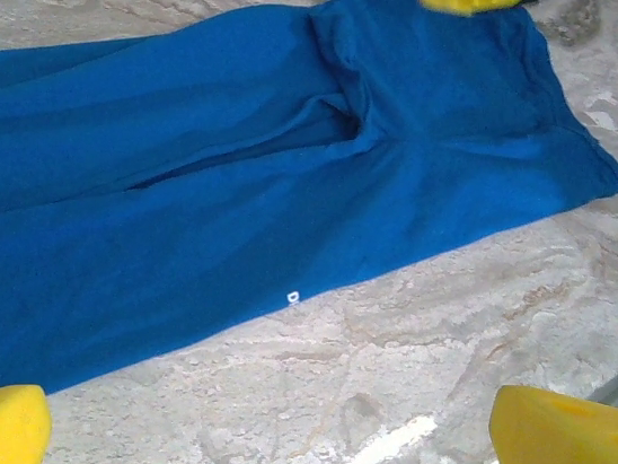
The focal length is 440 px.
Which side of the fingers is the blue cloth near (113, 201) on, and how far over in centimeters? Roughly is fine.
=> The left/right gap between the gripper fingers and the blue cloth measures 10 centimeters to the left.
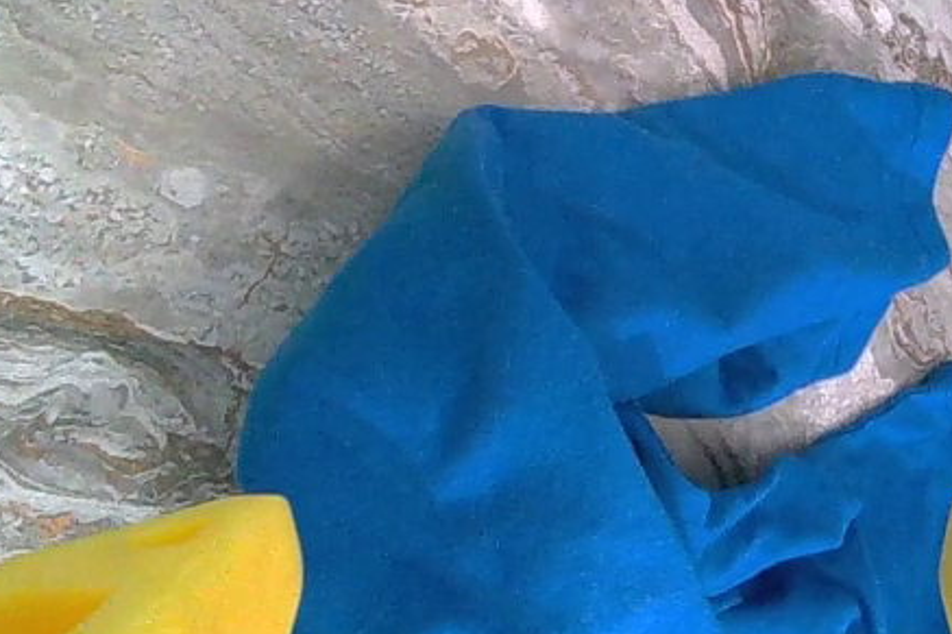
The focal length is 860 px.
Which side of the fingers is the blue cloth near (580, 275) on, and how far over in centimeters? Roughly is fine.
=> The left/right gap between the gripper fingers and the blue cloth near (580, 275) measures 1 centimeter to the left.
